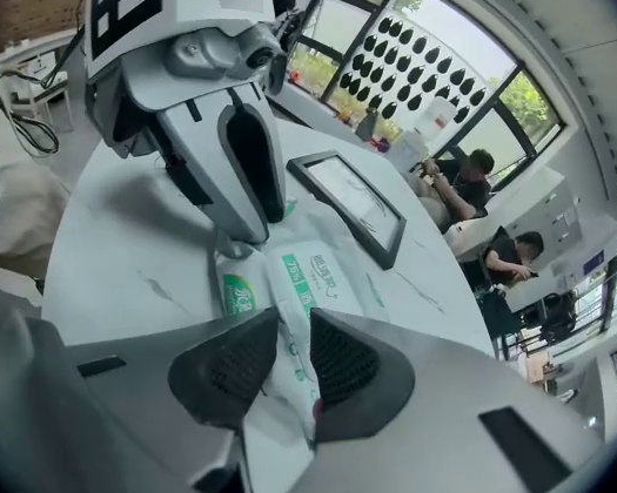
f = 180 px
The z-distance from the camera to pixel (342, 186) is 27.3cm.
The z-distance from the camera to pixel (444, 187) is 120.1cm.
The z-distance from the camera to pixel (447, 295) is 30.9cm.
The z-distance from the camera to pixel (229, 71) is 7.3cm.
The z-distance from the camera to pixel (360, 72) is 161.0cm.
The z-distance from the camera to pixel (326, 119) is 192.5cm.
